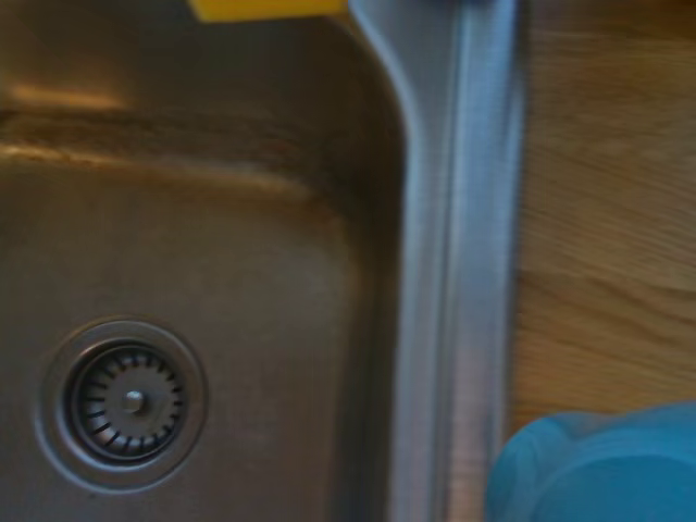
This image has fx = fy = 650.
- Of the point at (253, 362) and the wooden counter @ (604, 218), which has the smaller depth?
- Closer: the wooden counter @ (604, 218)
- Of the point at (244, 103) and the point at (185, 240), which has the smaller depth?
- Closer: the point at (244, 103)
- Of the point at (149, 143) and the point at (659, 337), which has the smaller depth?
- Closer: the point at (659, 337)
